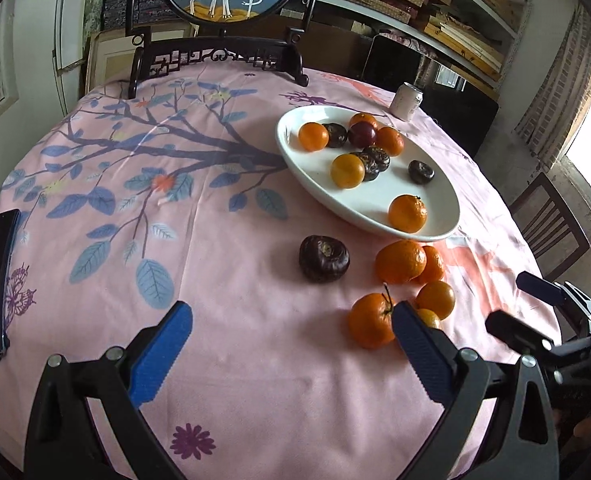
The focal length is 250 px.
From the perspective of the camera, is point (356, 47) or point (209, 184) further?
point (356, 47)

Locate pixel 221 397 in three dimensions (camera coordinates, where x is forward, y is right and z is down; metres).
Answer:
(0.123, -0.045, 0.097)

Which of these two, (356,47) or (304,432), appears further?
(356,47)

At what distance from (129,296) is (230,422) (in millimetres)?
108

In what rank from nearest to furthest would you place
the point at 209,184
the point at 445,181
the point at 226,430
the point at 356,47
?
the point at 226,430, the point at 209,184, the point at 445,181, the point at 356,47

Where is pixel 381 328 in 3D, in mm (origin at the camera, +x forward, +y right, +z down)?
(152, 58, 60)

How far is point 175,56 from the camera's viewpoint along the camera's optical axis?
354 mm

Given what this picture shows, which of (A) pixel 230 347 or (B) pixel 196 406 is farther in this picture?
(A) pixel 230 347

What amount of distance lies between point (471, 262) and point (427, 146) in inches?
11.12

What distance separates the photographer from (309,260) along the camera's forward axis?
0.18 m

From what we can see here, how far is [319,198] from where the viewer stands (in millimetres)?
213

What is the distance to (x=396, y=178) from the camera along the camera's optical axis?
0.31 meters

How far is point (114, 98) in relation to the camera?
305 mm

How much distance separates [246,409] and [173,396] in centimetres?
4.6

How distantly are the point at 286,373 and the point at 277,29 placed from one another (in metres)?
1.28

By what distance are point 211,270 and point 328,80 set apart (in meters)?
0.62

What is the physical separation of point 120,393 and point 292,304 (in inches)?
5.45

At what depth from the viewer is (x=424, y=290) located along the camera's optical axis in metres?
0.19

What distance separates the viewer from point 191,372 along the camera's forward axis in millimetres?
128

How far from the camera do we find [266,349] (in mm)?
151

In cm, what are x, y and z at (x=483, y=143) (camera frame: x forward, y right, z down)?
(122.1, 129.1, -64.1)

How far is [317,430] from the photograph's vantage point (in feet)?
0.40

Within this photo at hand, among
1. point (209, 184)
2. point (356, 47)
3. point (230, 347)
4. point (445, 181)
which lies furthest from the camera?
point (356, 47)
